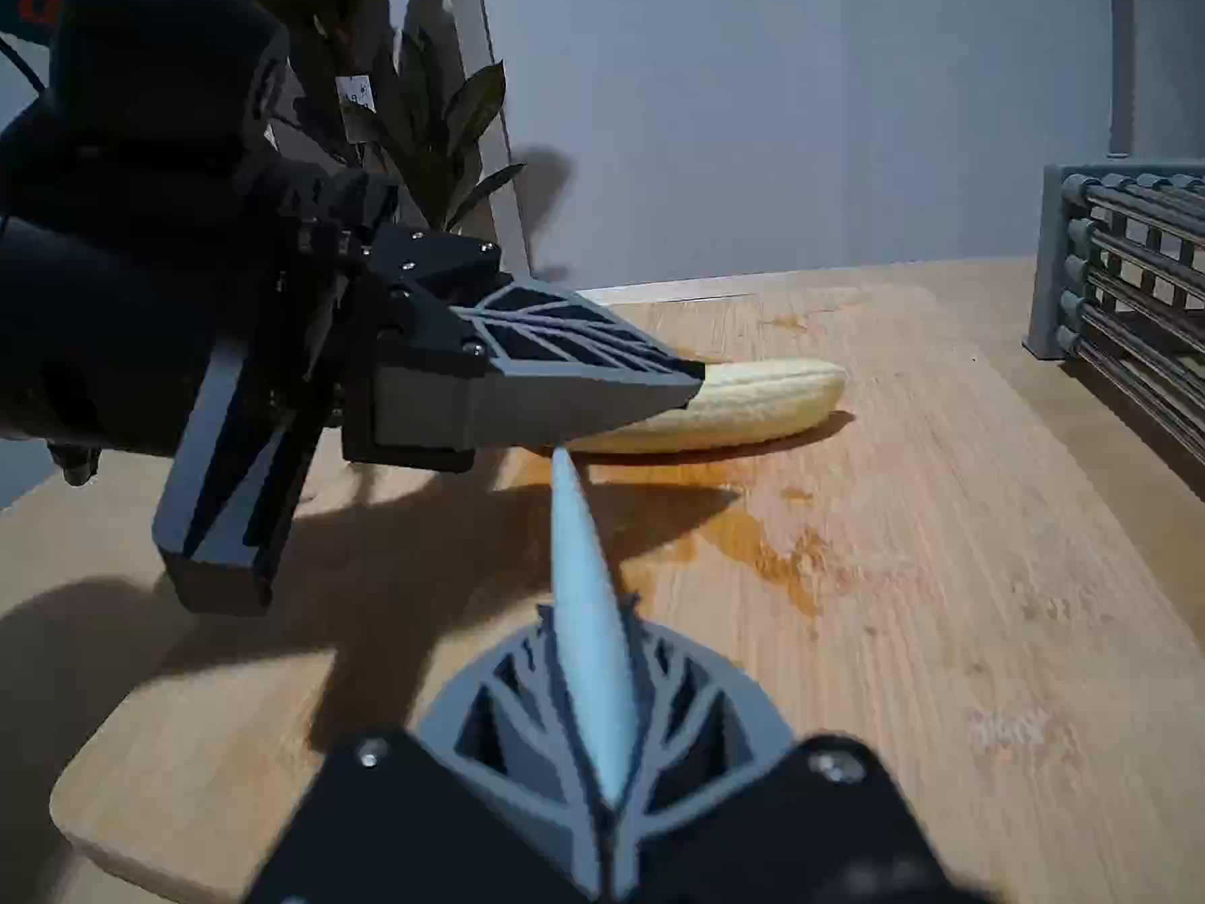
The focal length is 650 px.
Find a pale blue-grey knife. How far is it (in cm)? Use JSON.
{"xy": [576, 576], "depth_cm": 11.7}
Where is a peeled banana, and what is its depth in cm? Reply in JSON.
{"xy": [760, 400], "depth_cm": 21.3}
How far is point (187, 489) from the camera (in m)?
0.105
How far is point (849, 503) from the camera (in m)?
0.187
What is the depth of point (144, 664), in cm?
19.1
